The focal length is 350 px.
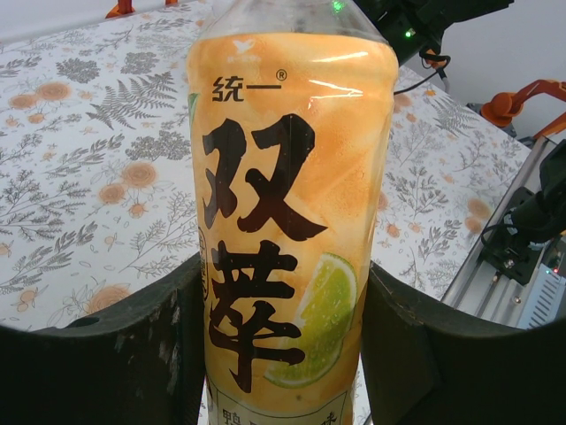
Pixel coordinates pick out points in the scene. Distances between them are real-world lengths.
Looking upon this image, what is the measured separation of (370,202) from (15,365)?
0.262 ft

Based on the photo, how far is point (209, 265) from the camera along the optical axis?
98 mm

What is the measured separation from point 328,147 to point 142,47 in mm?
624

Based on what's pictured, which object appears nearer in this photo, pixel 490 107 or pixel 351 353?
pixel 351 353

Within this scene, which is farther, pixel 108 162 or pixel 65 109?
pixel 65 109

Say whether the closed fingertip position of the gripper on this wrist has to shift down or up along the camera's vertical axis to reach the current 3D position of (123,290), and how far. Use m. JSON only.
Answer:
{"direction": "down", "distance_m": 0.061}

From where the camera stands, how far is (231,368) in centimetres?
10.0

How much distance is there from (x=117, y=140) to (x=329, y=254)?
1.486 feet

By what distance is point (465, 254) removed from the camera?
486 millimetres

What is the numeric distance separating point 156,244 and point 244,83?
0.346 metres

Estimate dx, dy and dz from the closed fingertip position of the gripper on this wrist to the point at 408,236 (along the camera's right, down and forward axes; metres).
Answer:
(0.178, 0.014, 0.332)

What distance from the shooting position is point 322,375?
0.322ft

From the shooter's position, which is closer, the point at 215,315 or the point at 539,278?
the point at 215,315

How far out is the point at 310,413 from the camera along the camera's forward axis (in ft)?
0.328

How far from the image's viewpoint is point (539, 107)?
69.8 centimetres

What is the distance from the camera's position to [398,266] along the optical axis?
0.448 m

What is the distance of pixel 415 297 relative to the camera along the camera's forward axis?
0.298ft

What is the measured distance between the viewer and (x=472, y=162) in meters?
0.613

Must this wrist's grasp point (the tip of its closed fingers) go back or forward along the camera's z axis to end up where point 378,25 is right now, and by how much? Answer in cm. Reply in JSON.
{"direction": "forward", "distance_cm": 22.6}

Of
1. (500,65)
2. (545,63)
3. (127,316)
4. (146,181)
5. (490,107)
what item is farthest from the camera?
(490,107)

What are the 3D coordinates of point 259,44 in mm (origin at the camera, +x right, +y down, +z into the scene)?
(-4, -37, 76)

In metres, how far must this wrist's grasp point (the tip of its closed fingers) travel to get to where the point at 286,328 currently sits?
0.059

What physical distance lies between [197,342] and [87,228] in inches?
14.58

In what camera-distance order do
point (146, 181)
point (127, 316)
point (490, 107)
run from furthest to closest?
1. point (490, 107)
2. point (146, 181)
3. point (127, 316)

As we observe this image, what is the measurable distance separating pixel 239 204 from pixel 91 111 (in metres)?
0.492

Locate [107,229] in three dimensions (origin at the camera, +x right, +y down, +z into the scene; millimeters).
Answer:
(-194, 19, 389)

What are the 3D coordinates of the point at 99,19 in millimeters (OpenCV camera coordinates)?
(-329, -353, 626)
